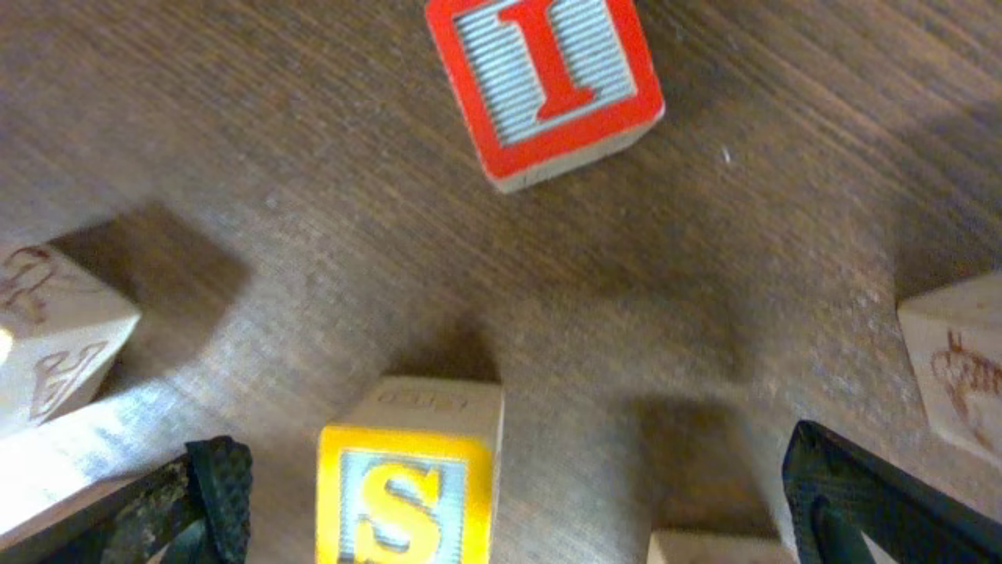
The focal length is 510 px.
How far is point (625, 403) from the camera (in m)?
0.115
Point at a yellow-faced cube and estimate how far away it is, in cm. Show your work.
Pixel: (412, 451)
Edges: (320, 470), (497, 470)
Span in pixels = 497 - 320 = 177 px
Physical span ≈ 3.1 cm
Distance = focal length · physical span / span in pixels = 510 · 3.1 / 177 = 8.9 cm
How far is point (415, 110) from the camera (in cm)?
11.2
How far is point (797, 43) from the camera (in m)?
0.105
